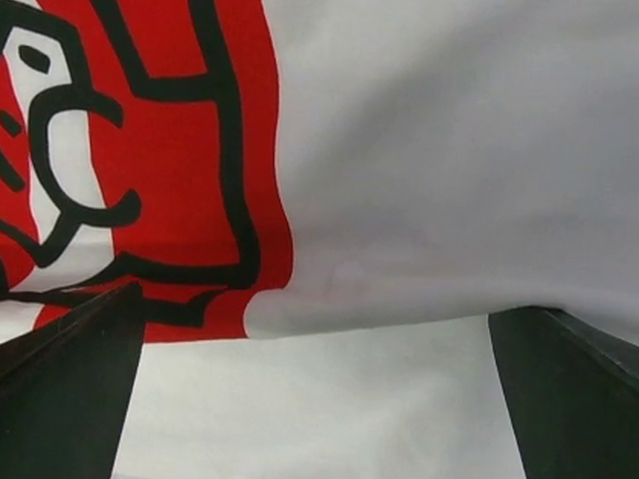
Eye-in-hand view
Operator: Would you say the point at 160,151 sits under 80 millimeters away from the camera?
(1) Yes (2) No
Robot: 2
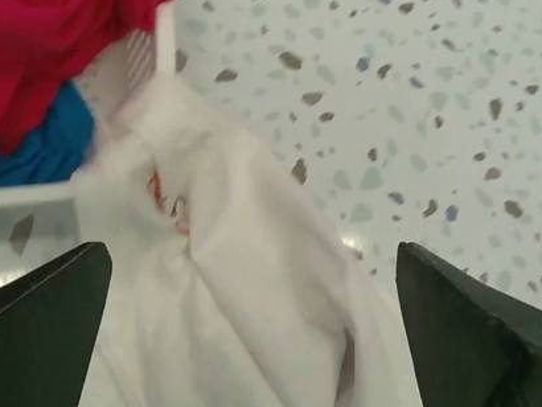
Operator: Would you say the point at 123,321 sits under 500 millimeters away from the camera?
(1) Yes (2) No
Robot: 1
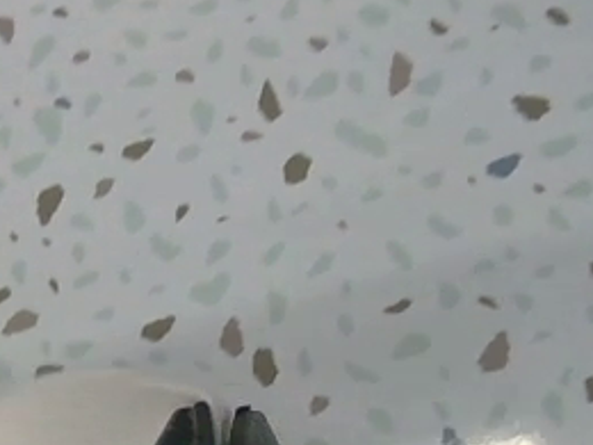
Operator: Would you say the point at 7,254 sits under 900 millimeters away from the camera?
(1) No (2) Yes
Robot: 2
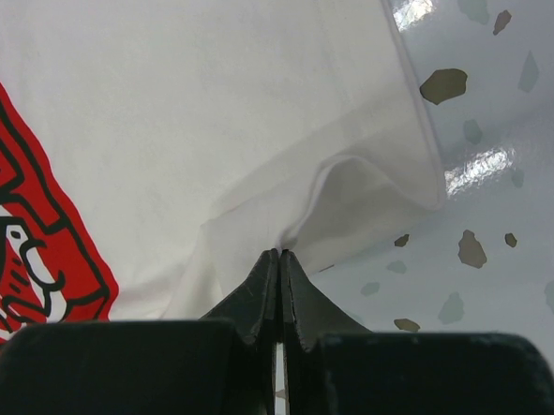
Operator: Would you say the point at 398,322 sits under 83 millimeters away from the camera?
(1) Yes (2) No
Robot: 2
